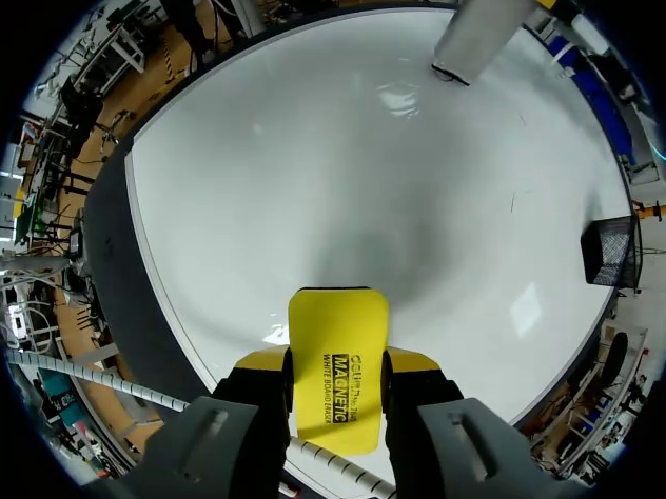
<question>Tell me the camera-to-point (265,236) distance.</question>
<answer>About 16.7 cm.</answer>
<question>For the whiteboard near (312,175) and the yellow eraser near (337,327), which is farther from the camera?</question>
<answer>The whiteboard.</answer>
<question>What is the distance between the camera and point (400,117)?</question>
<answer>About 16.4 cm.</answer>
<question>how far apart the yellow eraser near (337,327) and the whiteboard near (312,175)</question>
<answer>About 11.8 cm.</answer>
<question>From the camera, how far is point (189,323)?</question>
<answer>About 16.9 cm.</answer>
